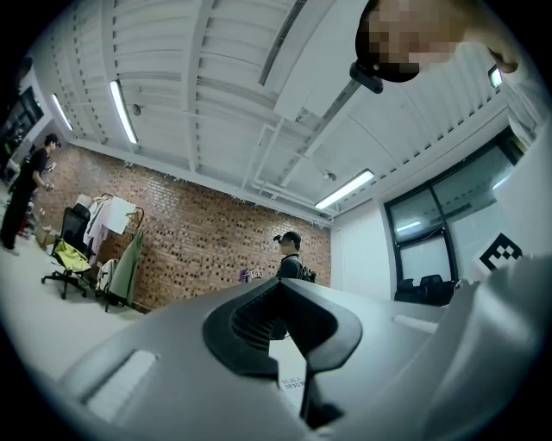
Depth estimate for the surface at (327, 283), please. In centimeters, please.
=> 257.2 cm
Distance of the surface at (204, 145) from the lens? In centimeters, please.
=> 192.6 cm
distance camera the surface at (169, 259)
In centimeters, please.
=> 163.0 cm
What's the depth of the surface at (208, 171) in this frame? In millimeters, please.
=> 2507 mm
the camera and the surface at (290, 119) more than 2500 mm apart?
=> no
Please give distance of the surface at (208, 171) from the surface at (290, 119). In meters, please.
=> 2.101 m
